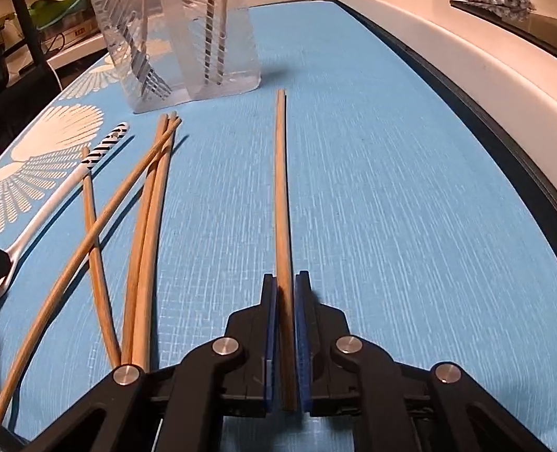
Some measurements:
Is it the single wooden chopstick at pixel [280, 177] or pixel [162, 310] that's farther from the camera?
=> The single wooden chopstick at pixel [280, 177], by depth.
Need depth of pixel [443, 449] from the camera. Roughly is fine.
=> Depth: 0.05 meters.
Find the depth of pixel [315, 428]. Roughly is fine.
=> Roughly 0.09 meters.
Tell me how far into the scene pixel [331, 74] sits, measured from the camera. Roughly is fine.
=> Approximately 0.28 meters.
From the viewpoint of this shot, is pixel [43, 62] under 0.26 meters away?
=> No
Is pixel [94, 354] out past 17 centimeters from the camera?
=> No
